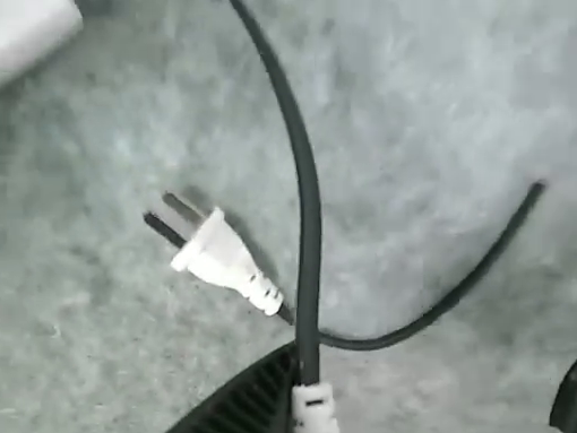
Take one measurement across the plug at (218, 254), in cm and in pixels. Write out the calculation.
Real size ≈ 1.9 cm
Endpoints: (193, 273), (240, 238)
Size in pixels = √((240 - 193)² + (273 - 238)²) = 59 px
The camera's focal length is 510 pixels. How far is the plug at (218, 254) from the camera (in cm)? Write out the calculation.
Depth = focal length × real size / size in pixels = 510 × 1.9 / 59 = 16.4 cm
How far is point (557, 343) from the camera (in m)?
0.199
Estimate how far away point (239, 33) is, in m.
0.162
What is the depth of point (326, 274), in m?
0.183
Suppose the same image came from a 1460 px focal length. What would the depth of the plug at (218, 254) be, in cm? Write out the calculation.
Depth = focal length × real size / size in pixels = 1460 × 1.9 / 59 = 47.0 cm
